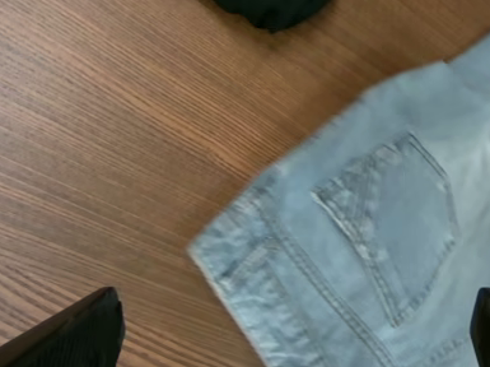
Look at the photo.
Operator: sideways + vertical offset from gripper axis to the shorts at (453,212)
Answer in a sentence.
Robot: Move 0.141 m right and 0.138 m down.
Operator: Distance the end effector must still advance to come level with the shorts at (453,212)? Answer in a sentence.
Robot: It's 0.253 m.
